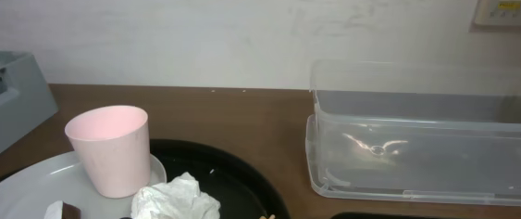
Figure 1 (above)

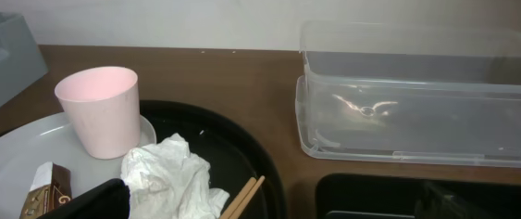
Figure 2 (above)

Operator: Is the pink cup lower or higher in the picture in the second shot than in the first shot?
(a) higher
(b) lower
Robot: (a)
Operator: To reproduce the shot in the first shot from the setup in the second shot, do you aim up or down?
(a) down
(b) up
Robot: (b)
